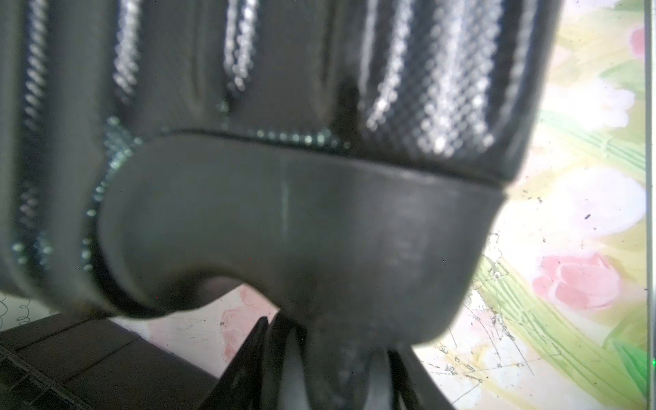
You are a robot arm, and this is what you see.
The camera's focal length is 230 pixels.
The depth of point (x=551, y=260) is 9 inches.
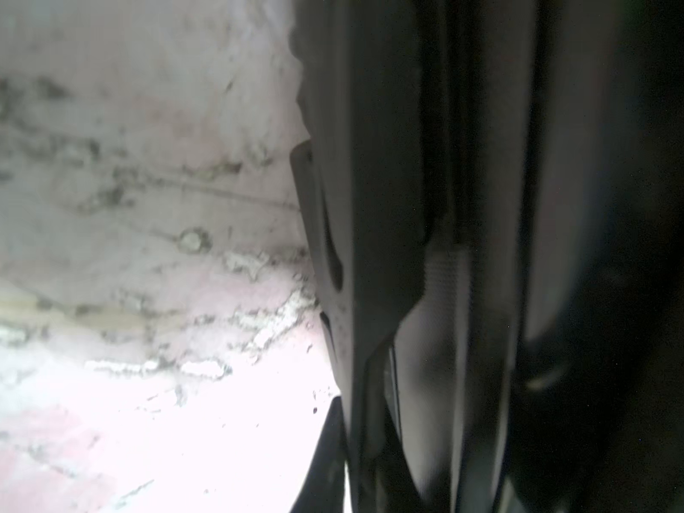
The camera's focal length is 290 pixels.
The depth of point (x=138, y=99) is 3 inches.
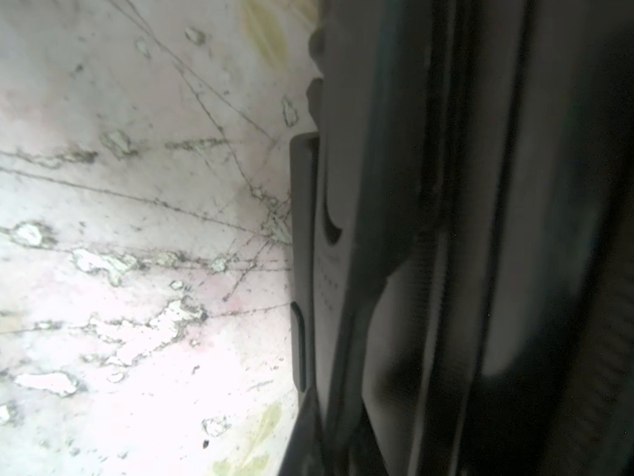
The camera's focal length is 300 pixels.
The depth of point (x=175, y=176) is 4 inches.
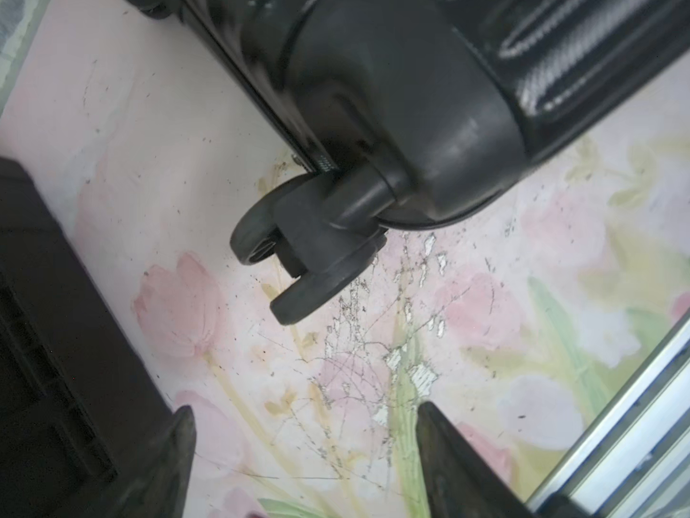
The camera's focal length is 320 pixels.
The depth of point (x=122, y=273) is 14 inches.
